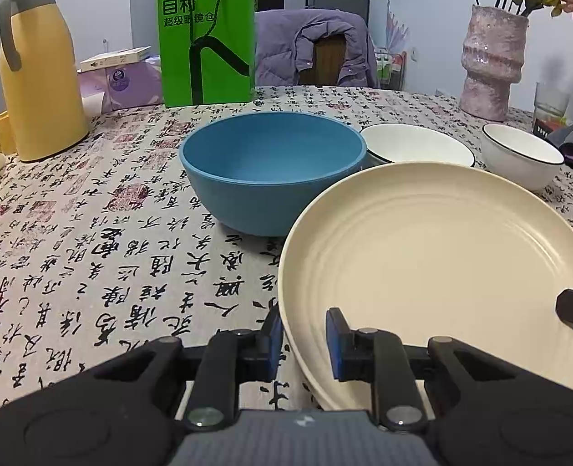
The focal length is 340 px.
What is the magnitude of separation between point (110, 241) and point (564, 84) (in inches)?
43.64

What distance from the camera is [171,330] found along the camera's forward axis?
0.683ft

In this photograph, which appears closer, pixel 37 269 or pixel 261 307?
pixel 261 307

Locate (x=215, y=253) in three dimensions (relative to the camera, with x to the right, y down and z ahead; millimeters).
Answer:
(-57, 16, 273)

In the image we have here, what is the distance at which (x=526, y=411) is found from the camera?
0.048m

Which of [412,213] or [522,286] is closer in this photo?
[522,286]

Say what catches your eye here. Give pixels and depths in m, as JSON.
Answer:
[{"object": "blue bowl", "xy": [273, 171], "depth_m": 0.338}]

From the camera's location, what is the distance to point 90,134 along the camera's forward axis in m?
0.529

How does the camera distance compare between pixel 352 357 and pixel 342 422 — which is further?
pixel 352 357

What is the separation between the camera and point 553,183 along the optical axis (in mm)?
381

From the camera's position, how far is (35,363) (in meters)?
0.177

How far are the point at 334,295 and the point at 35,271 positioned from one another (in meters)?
0.264

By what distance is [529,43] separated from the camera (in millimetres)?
768

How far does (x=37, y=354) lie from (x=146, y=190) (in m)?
0.217

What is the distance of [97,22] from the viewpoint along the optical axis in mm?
2128

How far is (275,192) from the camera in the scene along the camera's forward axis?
0.713ft

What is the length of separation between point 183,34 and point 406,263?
57.7 cm

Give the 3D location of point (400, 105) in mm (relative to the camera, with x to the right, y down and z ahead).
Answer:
(229, -259, 629)
